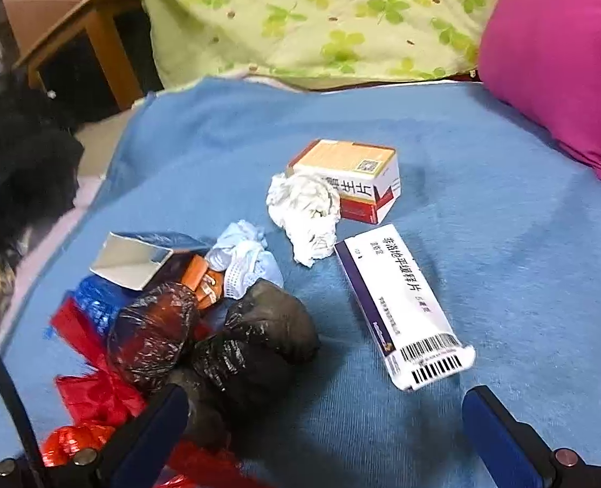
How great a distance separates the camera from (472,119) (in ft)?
1.28

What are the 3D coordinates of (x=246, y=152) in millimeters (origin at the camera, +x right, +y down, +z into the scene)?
(-75, -128, 448)

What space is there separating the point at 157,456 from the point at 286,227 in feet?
0.66

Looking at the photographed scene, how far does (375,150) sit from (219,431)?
0.755ft

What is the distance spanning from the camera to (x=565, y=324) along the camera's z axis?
0.15m

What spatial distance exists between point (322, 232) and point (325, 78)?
508 millimetres

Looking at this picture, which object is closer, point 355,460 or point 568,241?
point 355,460

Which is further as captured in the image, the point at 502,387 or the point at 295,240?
the point at 295,240

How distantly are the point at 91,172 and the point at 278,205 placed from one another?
58.1 cm

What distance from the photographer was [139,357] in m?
0.16

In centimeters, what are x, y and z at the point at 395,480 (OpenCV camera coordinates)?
(4.5, 11.3, 12.6)

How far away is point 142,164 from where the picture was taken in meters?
0.53

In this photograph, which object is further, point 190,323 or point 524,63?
point 524,63

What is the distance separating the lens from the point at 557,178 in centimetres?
25.5

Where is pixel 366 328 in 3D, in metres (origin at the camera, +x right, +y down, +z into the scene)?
(0.041, 0.051, 0.197)

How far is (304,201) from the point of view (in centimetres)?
25.3

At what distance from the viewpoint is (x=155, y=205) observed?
0.41 metres

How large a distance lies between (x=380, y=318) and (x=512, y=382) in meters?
0.09

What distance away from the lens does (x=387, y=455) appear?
137 millimetres

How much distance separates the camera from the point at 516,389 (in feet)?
0.46

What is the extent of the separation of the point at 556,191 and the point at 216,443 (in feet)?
1.09

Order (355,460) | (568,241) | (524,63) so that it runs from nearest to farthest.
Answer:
(355,460) < (568,241) < (524,63)

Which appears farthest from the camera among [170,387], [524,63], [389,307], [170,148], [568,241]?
[170,148]
